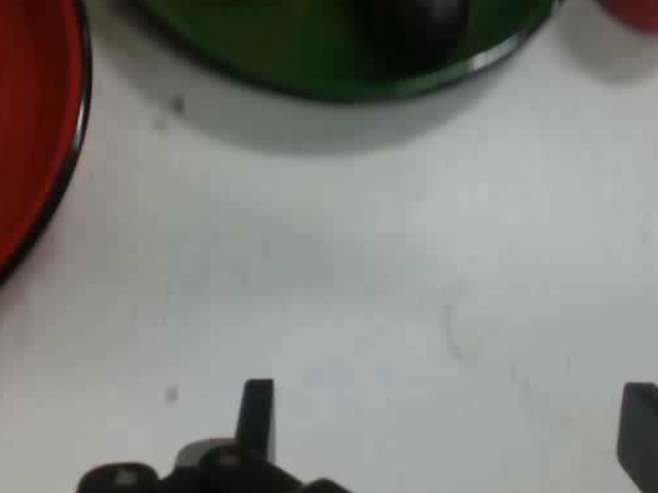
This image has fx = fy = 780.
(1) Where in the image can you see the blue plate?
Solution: There isn't a blue plate in this view.
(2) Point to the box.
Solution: The camera can't see the box from here.
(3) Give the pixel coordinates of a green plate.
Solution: (327, 66)
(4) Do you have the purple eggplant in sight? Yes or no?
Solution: yes
